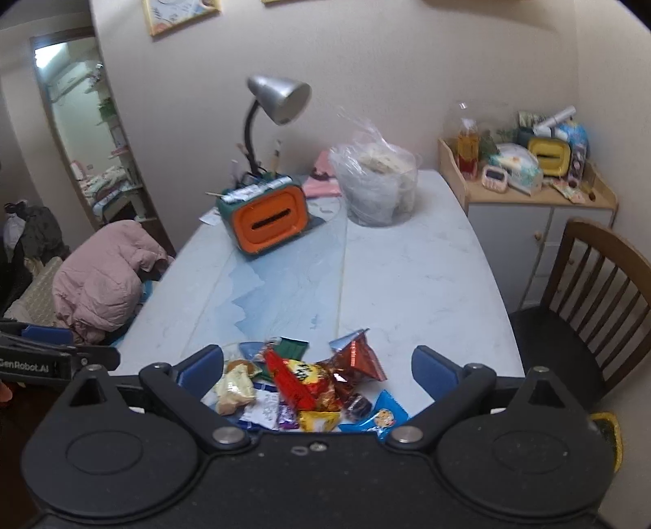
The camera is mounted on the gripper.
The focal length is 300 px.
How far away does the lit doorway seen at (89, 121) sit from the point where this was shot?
Roughly 2.390 m
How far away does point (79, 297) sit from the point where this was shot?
Roughly 0.898 m
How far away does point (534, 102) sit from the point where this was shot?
Roughly 0.742 m
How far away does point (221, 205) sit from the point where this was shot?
Roughly 0.675 m
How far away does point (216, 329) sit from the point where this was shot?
Roughly 0.568 m
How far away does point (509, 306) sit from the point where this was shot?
Roughly 0.962 m
